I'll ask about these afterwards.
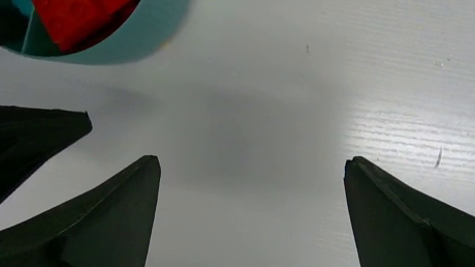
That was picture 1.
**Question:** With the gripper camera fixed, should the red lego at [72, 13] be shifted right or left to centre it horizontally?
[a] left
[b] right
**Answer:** [b]

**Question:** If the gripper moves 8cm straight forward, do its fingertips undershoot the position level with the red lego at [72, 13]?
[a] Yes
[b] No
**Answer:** [a]

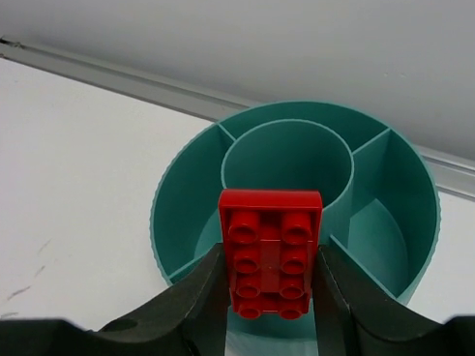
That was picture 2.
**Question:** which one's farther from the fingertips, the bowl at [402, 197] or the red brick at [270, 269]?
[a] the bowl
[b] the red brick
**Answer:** [a]

